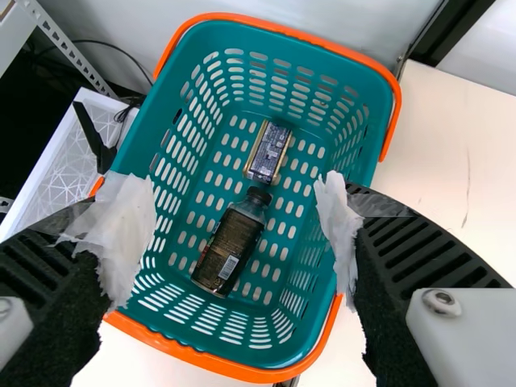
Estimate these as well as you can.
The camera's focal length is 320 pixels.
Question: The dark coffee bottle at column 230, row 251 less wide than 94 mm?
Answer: yes

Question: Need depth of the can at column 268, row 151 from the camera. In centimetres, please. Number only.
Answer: 49.2

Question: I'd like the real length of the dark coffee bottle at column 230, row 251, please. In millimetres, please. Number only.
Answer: 166

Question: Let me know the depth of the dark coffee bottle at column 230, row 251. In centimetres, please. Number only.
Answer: 44.1

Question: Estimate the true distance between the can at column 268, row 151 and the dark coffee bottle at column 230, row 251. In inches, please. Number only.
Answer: 6.4

